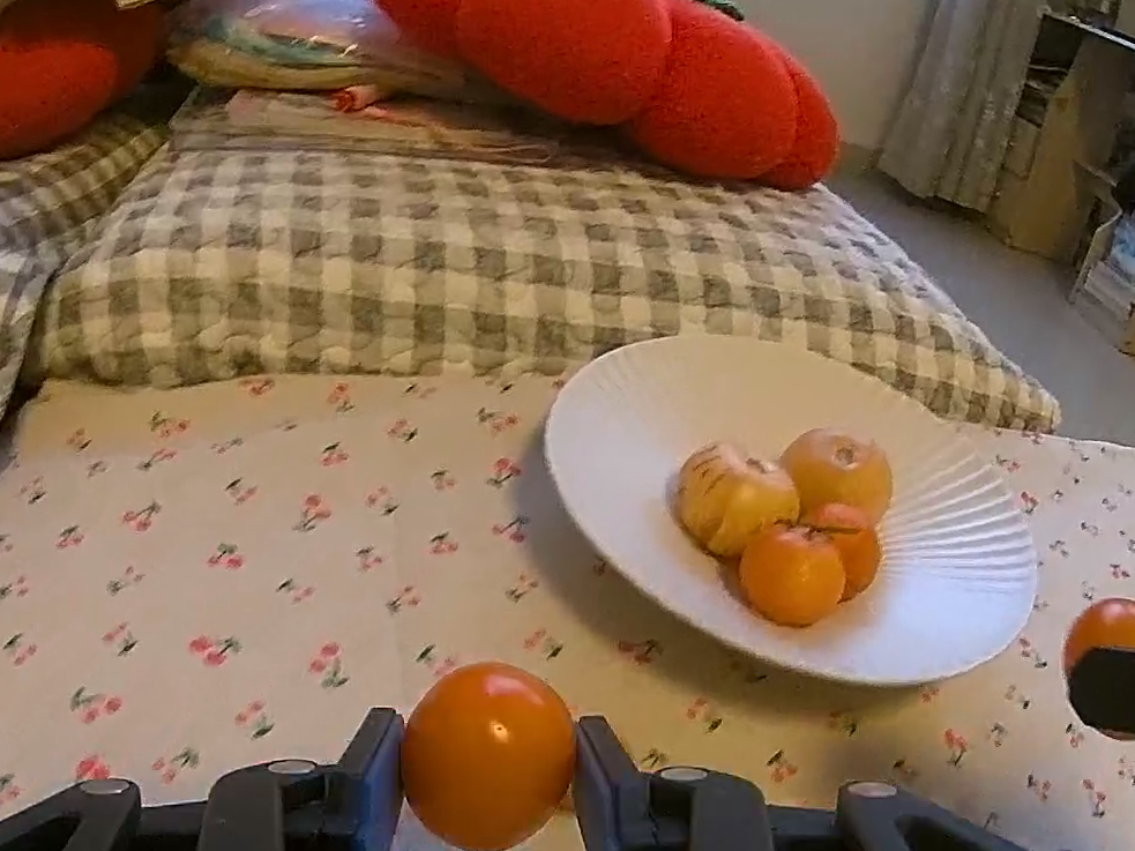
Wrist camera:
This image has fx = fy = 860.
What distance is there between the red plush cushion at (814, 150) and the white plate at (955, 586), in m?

0.372 m

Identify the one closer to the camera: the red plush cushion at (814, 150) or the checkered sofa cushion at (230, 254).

the checkered sofa cushion

